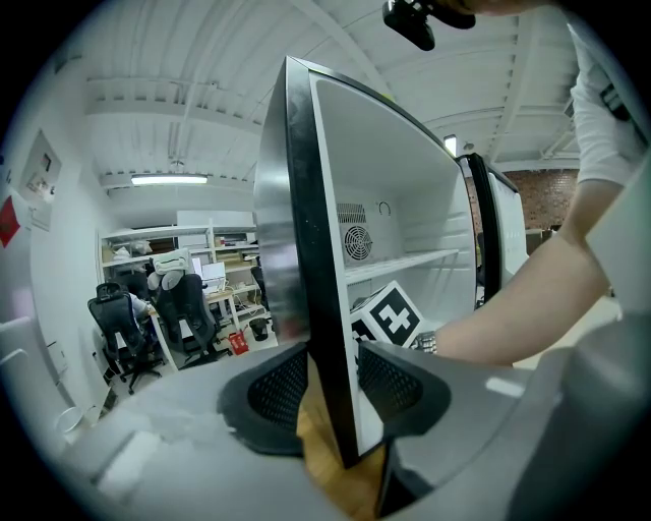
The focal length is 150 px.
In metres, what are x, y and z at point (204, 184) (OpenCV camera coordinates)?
(-2.568, -1.629, 2.388)

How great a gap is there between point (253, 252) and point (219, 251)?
0.677 metres

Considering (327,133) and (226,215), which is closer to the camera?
(327,133)

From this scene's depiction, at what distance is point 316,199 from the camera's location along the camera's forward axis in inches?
3.38

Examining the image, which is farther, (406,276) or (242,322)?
(242,322)

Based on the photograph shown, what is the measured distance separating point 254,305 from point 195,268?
1418 millimetres

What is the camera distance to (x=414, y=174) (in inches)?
11.64

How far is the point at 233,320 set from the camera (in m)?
2.276

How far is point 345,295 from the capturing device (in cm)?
11.0

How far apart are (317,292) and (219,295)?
2117 mm

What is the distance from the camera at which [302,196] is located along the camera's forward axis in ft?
0.293

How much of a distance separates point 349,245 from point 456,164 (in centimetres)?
31.5

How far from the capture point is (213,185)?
8.056 ft

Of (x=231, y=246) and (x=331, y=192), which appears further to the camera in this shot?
(x=231, y=246)

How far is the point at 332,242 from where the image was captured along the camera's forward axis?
9.1cm

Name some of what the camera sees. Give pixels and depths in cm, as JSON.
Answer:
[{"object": "black-edged side wall", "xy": [304, 254], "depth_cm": 9.8}]

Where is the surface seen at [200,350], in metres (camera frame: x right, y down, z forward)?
(-1.264, 0.834, 1.103)

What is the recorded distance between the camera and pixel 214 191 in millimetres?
2632
